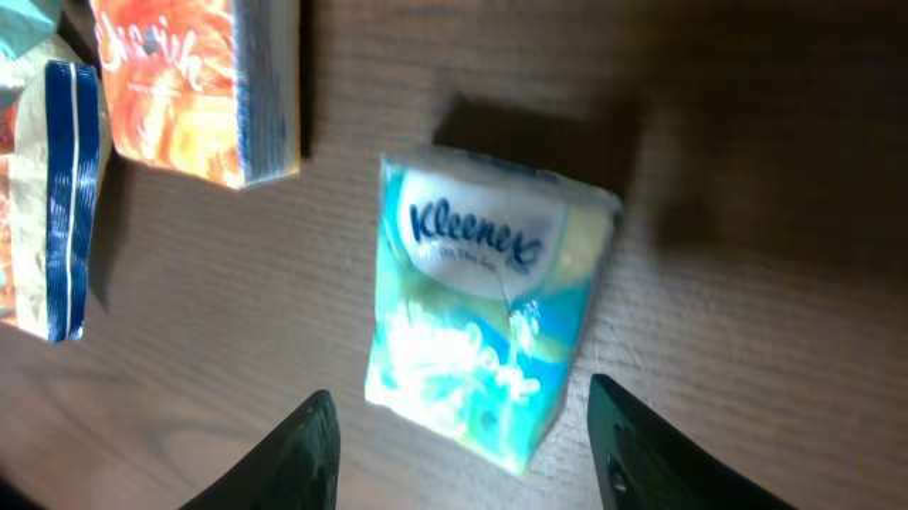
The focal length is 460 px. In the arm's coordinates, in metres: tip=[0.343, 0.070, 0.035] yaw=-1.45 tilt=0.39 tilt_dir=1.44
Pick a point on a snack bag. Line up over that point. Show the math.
Snack bag: at (200, 55)
Going straight down, the gripper lands at: (465, 395)
Offset right in the picture ≈ -0.070 m
Offset up in the picture ≈ 0.072 m
Picture right, in the arm's axes = (cos(yaw), sin(yaw)) = (cos(-1.45), sin(-1.45)) = (0.121, -0.993)
Picture up, in the arm's axes = (-sin(yaw), cos(yaw)) = (0.993, 0.121)
Move = offset right × picture right + offset up × picture up = -0.070 × (0.121, -0.993) + 0.072 × (0.993, 0.121) = (0.063, 0.078) m
Goal = tip + move = (0.343, 0.070) + (0.063, 0.078) = (0.406, 0.148) m
Distance to move = √(0.063² + 0.078²) = 0.100 m
Lined up already (within 0.02 m)? 0.100 ≥ 0.02, so no
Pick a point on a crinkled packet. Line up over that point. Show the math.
Crinkled packet: at (497, 228)
Going straight down, the gripper lands at: (465, 395)
Offset right in the picture ≈ 0.005 m
Offset up in the picture ≈ 0.039 m
Picture right, in the arm's axes = (cos(yaw), sin(yaw)) = (cos(-1.45), sin(-1.45)) = (0.121, -0.993)
Picture up, in the arm's axes = (-sin(yaw), cos(yaw)) = (0.993, 0.121)
Move = offset right × picture right + offset up × picture up = 0.005 × (0.121, -0.993) + 0.039 × (0.993, 0.121) = (0.039, 0.000) m
Goal = tip + move = (0.343, 0.070) + (0.039, 0.000) = (0.382, 0.070) m
Distance to move = √(0.039² + 0.000²) = 0.039 m
Lined up already (within 0.02 m)? 0.039 ≥ 0.02, so no
